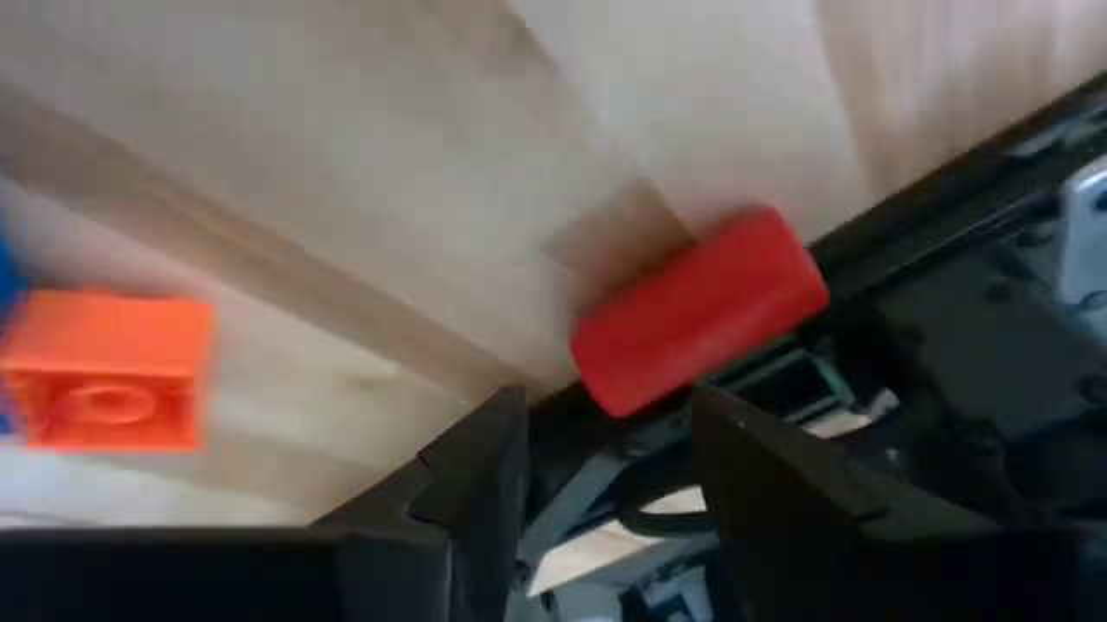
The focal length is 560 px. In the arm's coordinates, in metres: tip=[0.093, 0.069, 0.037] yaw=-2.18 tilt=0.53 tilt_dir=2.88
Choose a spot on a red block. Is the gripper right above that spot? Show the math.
Red block: pixel (692, 311)
Where the gripper would land: (566, 244)
Error right in the image ≈ 0.028 m
Error up in the image ≈ -0.009 m
Image right, in the arm's axes = (cos(yaw), sin(yaw)) = (cos(-2.18), sin(-2.18)) = (-0.572, -0.820)
Image up, in the arm's axes = (-sin(yaw), cos(yaw)) = (0.820, -0.572)
Move = error right · image right + error up · image up = 0.028 · (-0.572, -0.820) + (-0.009) · (0.820, -0.572) = (-0.023, -0.018) m
Target = tip + move = (0.093, 0.069) + (-0.023, -0.018) = (0.070, 0.051) m
Distance to move = √((-0.023)² + (-0.018)²) = 0.029 m
Lined up (within 0.02 m)? 0.029 ≥ 0.02, so no
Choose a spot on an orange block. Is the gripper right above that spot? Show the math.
Orange block: pixel (104, 372)
Where the gripper would land: (566, 244)
Error right in the image ≈ -0.096 m
Error up in the image ≈ 0.006 m (as if seen from straight overhead; perspective puts the point's pixel below the landing spot)
Image right, in the arm's axes = (cos(yaw), sin(yaw)) = (cos(-2.18), sin(-2.18)) = (-0.572, -0.820)
Image up, in the arm's axes = (-sin(yaw), cos(yaw)) = (0.820, -0.572)
Move = error right · image right + error up · image up = -0.096 · (-0.572, -0.820) + 0.006 · (0.820, -0.572) = (0.060, 0.075) m
Target = tip + move = (0.093, 0.069) + (0.060, 0.075) = (0.153, 0.144) m
Distance to move = √(0.060² + 0.075²) = 0.096 m
Lined up (within 0.02 m)? 0.096 ≥ 0.02, so no
